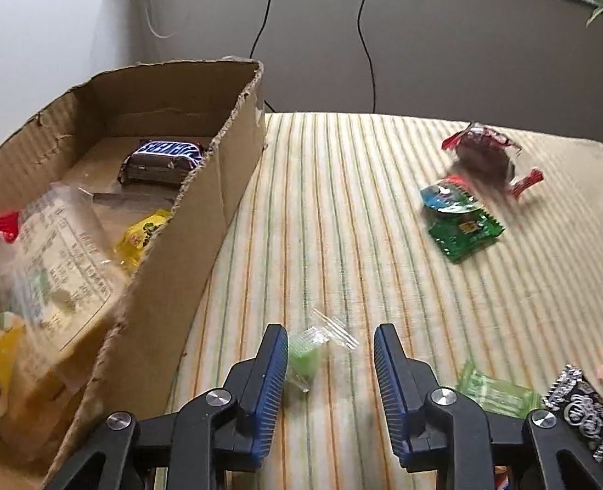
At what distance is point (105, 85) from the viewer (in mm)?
221

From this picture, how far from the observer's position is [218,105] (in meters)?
0.227

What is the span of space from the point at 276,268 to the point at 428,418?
4.41 inches

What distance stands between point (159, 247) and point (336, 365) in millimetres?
85

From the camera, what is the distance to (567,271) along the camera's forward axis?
0.163m

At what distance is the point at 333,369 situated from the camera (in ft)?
0.437

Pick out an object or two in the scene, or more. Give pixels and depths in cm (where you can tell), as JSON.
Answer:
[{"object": "small clear-wrapped green candy", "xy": [308, 358]}, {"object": "cardboard box", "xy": [227, 157], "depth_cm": 15.3}]

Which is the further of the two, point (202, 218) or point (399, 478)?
point (202, 218)

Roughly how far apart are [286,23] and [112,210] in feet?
1.414

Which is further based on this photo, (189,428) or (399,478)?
(399,478)

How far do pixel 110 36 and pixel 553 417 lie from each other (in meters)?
0.590

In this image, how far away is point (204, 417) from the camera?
7.1 centimetres

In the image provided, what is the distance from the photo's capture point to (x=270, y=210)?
0.638 ft

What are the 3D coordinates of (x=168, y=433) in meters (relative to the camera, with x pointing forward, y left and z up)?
(0.068, 0.033, -0.045)

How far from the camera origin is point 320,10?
44.0cm

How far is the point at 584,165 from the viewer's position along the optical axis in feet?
0.788

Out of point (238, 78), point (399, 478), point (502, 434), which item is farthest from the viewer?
point (238, 78)

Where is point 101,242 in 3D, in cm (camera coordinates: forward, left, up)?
(12.6, 8.6, 0.1)
